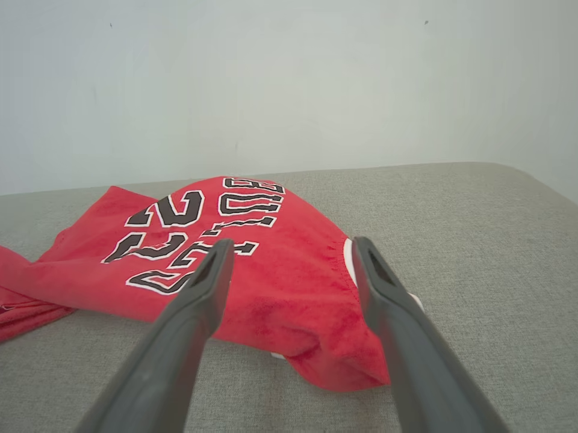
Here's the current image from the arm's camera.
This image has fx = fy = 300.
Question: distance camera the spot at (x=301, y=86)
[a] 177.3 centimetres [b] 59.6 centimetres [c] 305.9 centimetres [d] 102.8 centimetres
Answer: b

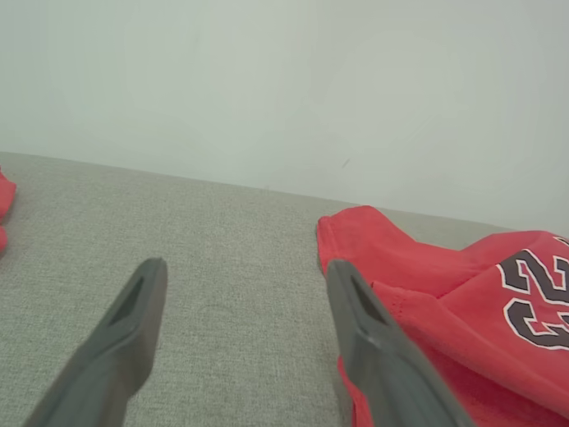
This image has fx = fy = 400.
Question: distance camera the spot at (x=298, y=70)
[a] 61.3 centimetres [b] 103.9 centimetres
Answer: a

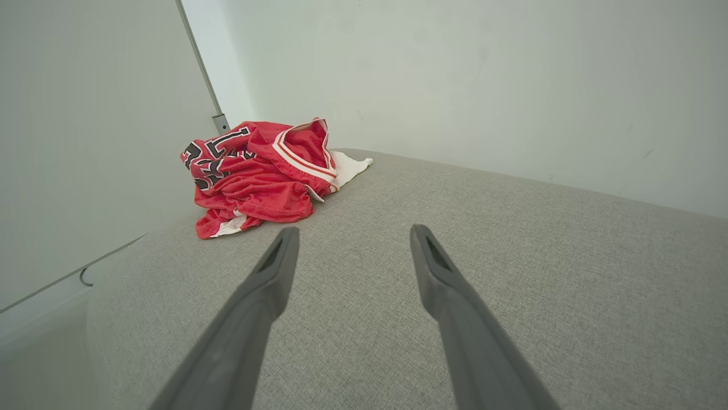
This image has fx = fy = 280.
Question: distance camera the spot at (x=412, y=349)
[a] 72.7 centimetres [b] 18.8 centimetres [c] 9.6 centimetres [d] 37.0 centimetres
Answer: b

